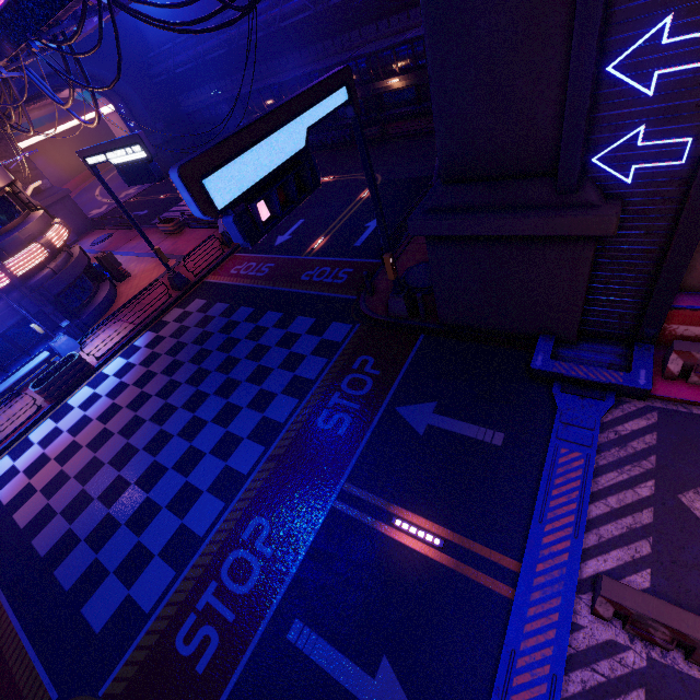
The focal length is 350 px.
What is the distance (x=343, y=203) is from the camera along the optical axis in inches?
856

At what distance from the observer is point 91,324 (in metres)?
19.6

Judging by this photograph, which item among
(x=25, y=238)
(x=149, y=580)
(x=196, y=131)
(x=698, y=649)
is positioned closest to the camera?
(x=698, y=649)

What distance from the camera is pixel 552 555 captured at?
6.68 meters

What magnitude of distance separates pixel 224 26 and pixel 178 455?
13.3 metres

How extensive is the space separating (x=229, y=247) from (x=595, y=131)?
64.0ft

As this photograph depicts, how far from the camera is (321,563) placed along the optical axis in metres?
7.85

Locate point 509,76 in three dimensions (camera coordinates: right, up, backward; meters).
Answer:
(2.98, 5.14, -6.56)

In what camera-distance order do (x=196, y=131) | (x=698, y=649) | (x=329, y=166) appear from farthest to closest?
(x=196, y=131) → (x=329, y=166) → (x=698, y=649)

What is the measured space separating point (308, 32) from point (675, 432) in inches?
1491

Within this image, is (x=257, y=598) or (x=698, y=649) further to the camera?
(x=257, y=598)

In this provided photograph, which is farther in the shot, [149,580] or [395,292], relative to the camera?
[395,292]

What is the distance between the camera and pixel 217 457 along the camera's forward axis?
1082 centimetres

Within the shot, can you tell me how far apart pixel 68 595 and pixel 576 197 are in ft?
50.6

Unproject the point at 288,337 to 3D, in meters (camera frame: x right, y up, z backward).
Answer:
(-2.47, 0.50, -13.98)

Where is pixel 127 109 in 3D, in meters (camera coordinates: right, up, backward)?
(-25.38, 27.37, -39.91)

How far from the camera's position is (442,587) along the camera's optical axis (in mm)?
6898

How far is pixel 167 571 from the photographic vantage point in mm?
8773

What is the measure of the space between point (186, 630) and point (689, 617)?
30.3 feet

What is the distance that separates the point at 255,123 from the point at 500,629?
9.96m

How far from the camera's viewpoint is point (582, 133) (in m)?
6.43

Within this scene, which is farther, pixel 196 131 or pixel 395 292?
pixel 196 131

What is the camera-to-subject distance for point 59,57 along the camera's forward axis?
106ft
